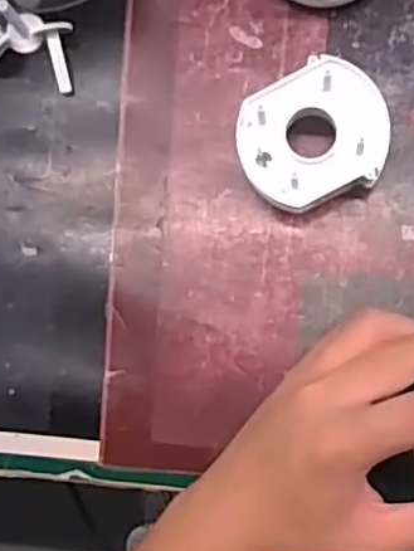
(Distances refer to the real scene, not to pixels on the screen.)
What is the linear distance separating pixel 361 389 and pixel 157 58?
0.670 ft

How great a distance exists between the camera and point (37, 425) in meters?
0.394

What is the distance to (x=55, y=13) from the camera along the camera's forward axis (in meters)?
0.418

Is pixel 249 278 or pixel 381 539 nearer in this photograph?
pixel 381 539

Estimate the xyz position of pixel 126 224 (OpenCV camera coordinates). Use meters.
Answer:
(-0.041, -0.025, 0.399)

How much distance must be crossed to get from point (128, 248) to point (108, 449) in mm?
105

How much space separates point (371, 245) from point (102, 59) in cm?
16.8

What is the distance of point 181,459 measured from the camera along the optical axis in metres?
0.383

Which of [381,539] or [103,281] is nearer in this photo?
[381,539]

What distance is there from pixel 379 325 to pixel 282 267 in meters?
0.073

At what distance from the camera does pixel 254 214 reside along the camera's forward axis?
39.2 centimetres

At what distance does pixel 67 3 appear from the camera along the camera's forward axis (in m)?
0.416

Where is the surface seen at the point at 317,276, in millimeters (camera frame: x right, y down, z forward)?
(56, 1, 383)

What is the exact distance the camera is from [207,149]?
39.8 centimetres

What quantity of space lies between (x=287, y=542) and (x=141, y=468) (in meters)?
0.103

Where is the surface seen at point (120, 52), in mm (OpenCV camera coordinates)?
(-44, -113, 409)

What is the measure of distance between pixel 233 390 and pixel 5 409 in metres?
0.119

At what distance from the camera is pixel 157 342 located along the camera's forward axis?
391 mm

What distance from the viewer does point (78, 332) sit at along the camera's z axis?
0.399 meters

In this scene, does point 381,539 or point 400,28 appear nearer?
point 381,539

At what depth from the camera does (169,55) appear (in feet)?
1.329
